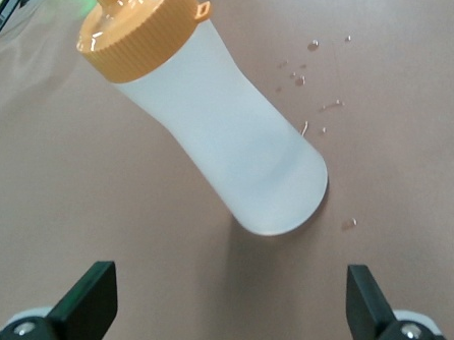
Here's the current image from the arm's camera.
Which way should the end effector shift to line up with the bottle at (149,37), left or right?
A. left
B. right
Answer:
A
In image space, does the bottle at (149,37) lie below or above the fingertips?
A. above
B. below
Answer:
A
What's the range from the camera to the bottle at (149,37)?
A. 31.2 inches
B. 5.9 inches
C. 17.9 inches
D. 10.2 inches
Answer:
B
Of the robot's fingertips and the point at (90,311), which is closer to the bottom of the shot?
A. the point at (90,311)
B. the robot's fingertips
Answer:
A
